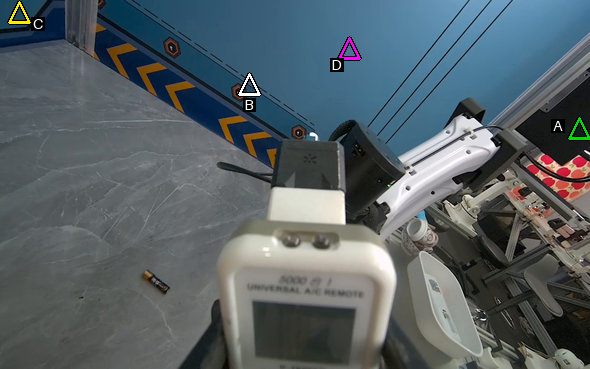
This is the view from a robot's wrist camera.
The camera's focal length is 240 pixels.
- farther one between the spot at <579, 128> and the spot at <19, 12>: spot at <579, 128>
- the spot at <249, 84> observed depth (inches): 25.9
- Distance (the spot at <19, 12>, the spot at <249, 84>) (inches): 18.9
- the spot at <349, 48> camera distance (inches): 22.5
